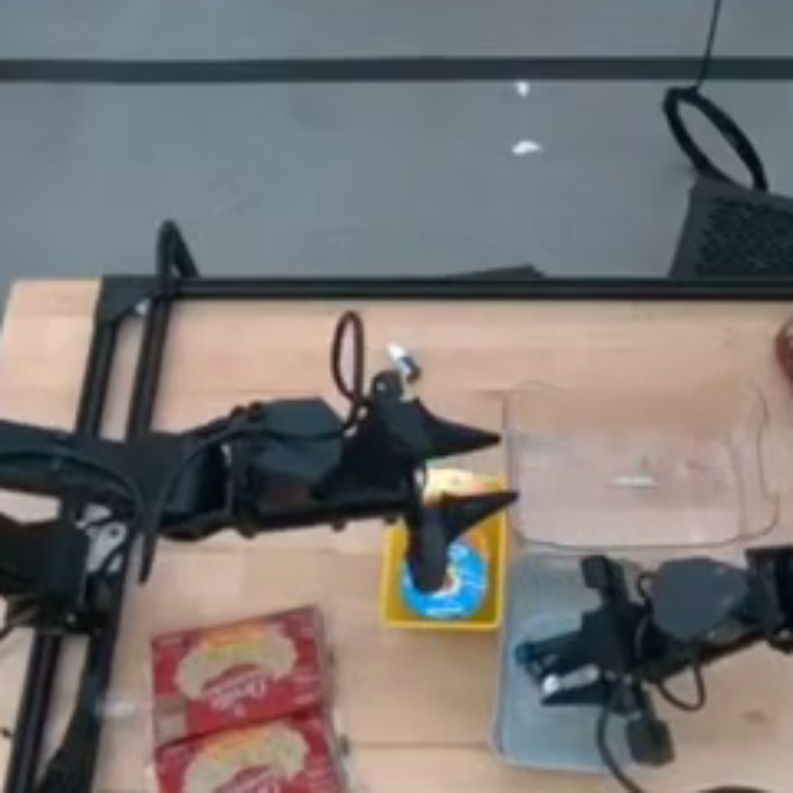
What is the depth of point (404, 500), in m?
0.810
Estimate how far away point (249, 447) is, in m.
0.705
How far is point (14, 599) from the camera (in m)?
0.903
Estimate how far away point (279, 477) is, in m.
0.708
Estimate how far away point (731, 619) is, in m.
0.771
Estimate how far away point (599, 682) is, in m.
0.859
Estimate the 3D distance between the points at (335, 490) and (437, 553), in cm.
9.2
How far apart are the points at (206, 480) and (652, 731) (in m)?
0.393
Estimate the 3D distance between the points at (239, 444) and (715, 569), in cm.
35.2
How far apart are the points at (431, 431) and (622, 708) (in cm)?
27.6
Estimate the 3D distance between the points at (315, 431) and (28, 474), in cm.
19.5
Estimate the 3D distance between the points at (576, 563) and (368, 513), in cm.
19.8
